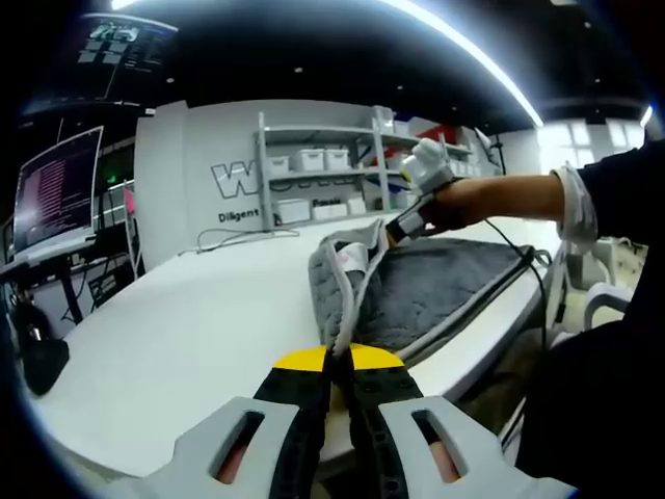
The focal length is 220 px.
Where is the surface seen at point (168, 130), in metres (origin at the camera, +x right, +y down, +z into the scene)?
(-2.078, -1.473, 1.842)

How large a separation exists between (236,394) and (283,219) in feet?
8.241

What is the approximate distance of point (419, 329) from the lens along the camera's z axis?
0.468 feet

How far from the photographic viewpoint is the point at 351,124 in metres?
3.198

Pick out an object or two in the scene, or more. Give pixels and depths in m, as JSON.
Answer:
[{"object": "shelf", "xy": [322, 173], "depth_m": 2.337}, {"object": "white bench", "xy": [187, 333], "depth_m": 0.170}, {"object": "grey towel", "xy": [436, 286], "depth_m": 0.201}]

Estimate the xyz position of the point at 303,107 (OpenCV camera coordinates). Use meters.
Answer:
(-0.487, -2.125, 2.801)

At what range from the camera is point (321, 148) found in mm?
2934

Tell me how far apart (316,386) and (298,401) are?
1.1cm

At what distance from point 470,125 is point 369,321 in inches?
225.64

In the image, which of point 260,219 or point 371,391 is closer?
point 371,391

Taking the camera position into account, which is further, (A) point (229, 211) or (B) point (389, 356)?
(A) point (229, 211)

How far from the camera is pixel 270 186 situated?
2.715 metres

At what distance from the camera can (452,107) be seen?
3.195 metres

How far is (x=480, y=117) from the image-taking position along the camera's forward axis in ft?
11.373

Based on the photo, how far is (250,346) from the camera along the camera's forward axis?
0.153 meters

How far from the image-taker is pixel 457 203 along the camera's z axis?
277 millimetres

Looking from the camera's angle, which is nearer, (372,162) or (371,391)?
(371,391)

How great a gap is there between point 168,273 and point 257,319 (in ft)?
1.436
